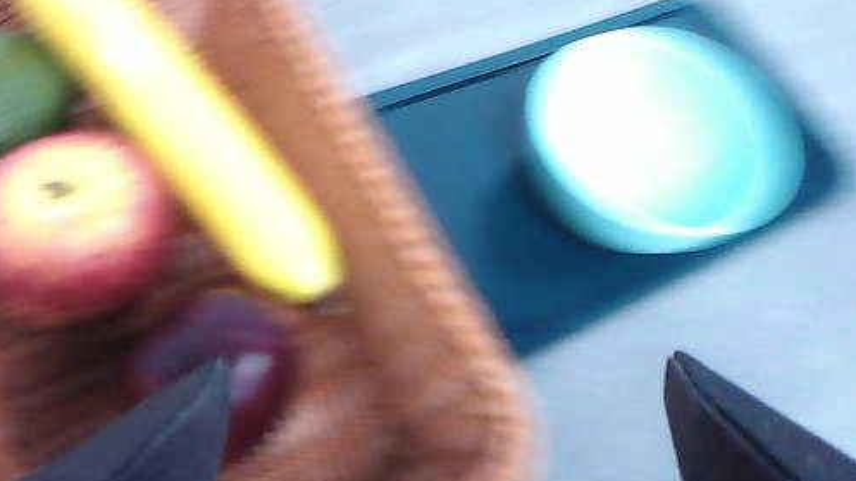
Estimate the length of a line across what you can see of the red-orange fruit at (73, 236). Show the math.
Real span ≈ 6.8 cm
Edges: (13, 150), (121, 304)
Span in the image = √((121 - 13)² + (304 - 150)²) = 188 px
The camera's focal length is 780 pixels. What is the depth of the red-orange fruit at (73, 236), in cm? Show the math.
Depth = focal length · real span / span in the image = 780 · 6.8 / 188 = 28.2 cm
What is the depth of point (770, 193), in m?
0.450
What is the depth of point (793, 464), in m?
0.087
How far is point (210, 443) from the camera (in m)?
0.113
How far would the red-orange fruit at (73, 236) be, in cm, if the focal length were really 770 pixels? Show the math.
Depth = focal length · real span / span in the image = 770 · 6.8 / 188 = 27.9 cm
